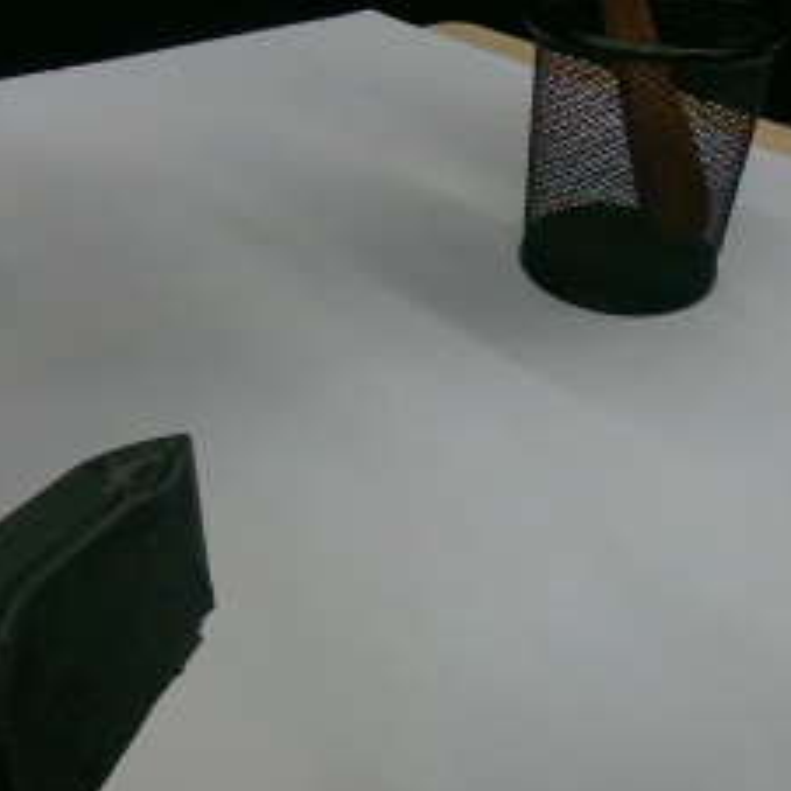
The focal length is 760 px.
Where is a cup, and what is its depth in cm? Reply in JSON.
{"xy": [652, 61], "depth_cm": 23.0}
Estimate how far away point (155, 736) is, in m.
0.163
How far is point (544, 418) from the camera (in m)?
0.247
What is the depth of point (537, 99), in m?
0.272
